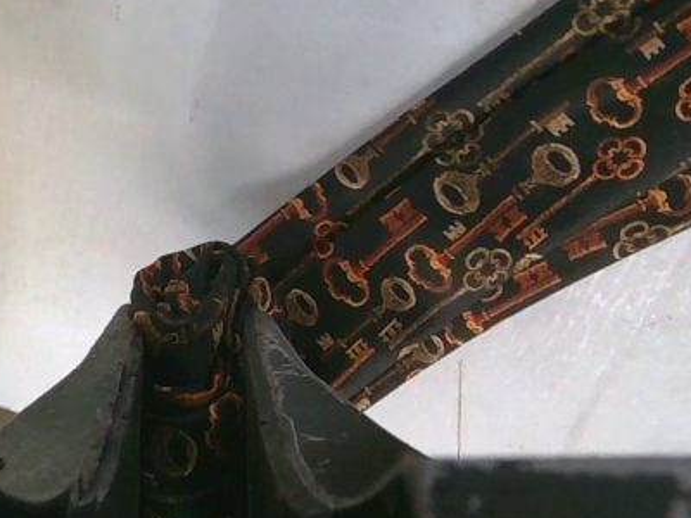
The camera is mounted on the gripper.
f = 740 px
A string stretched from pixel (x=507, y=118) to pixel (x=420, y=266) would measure 3.8 centimetres.
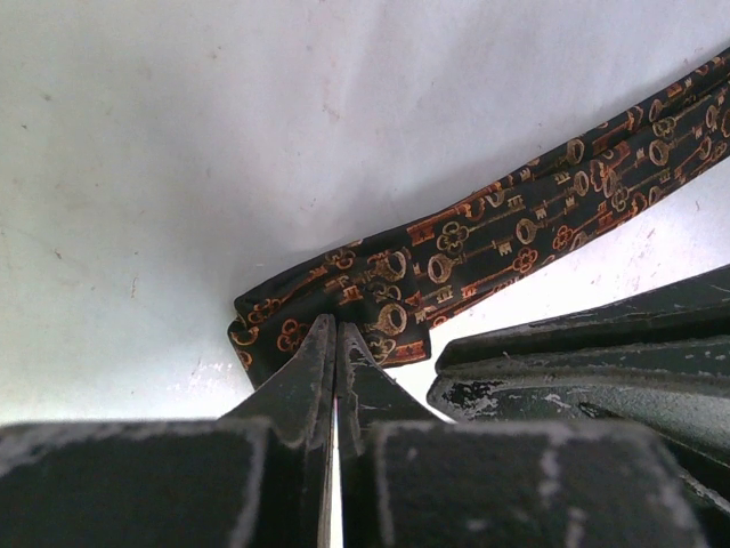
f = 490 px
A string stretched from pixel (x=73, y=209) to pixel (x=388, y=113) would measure 9.2 centimetres.
